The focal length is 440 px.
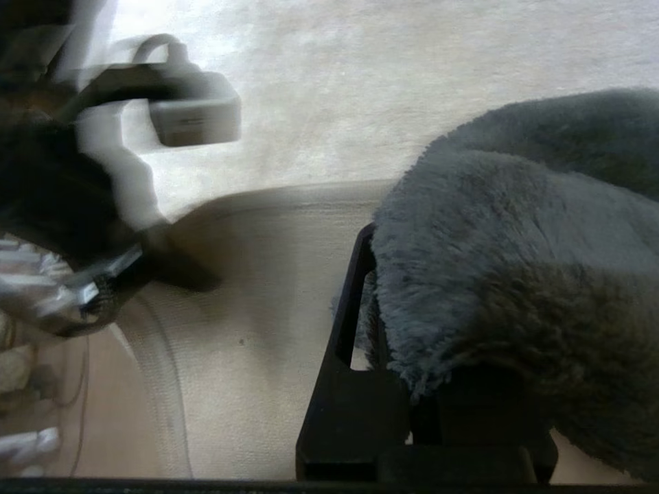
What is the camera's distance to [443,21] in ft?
1.125

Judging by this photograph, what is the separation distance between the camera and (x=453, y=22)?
336 mm

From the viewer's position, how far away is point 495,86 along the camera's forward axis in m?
0.296

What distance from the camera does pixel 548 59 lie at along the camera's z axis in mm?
272

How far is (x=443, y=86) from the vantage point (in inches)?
12.98

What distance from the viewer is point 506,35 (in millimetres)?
298

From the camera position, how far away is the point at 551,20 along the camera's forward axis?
0.275m
